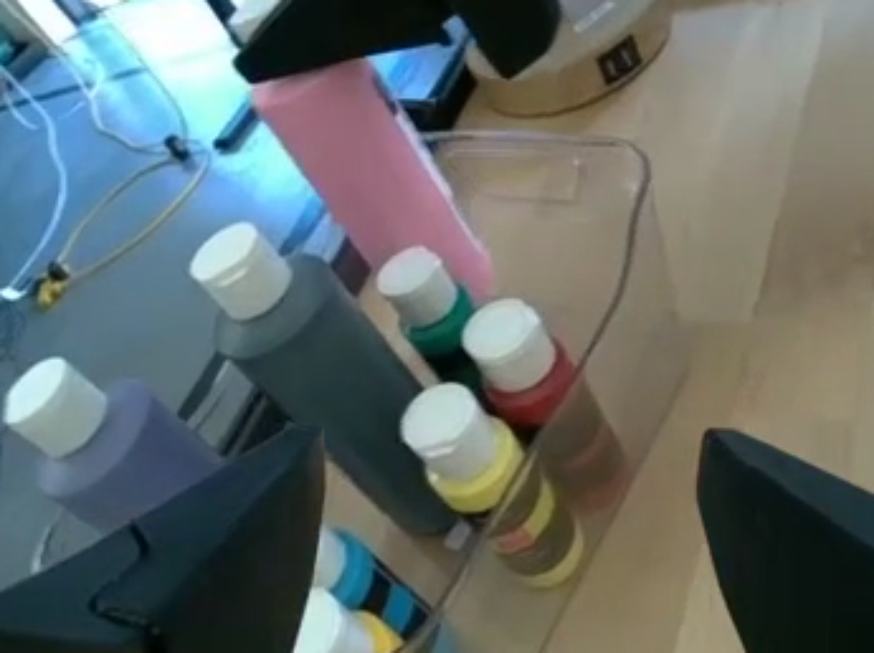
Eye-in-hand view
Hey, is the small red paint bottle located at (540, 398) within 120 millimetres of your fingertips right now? Nope
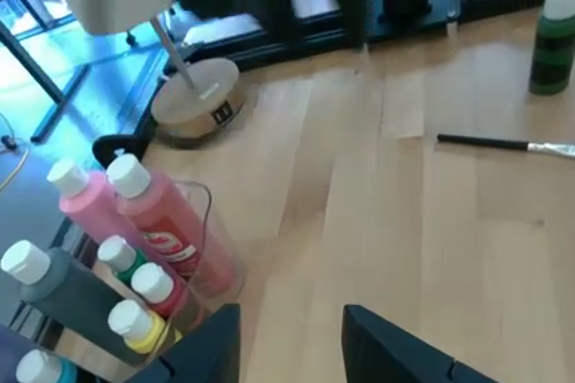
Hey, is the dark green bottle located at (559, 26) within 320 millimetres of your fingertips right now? Nope
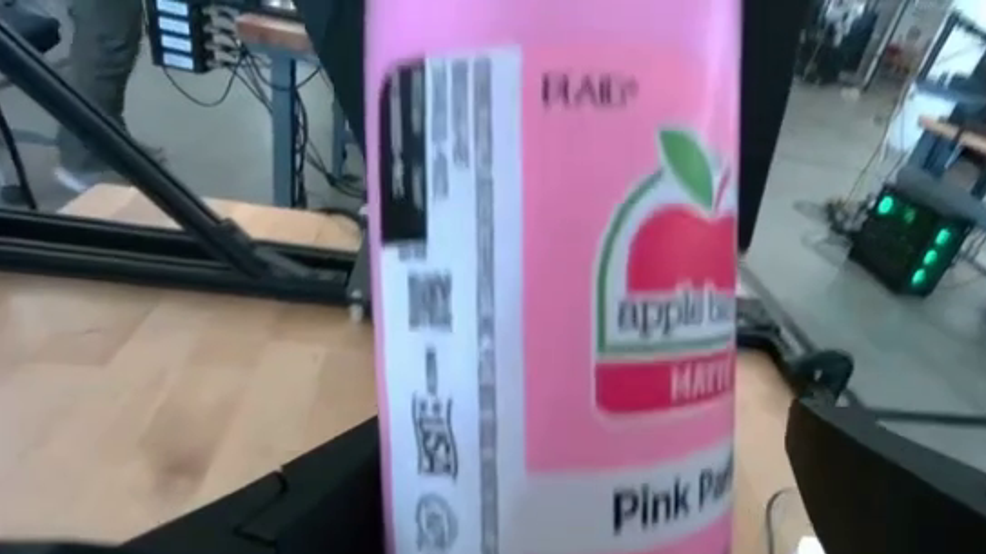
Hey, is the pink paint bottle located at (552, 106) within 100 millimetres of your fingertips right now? Yep
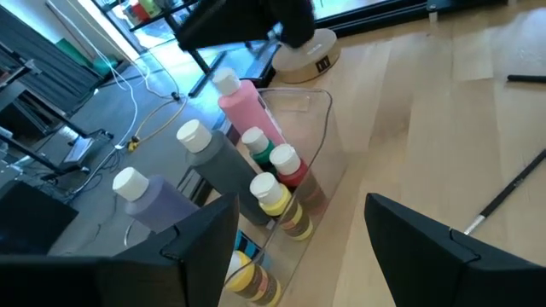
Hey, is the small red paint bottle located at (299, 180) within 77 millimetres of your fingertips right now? Nope
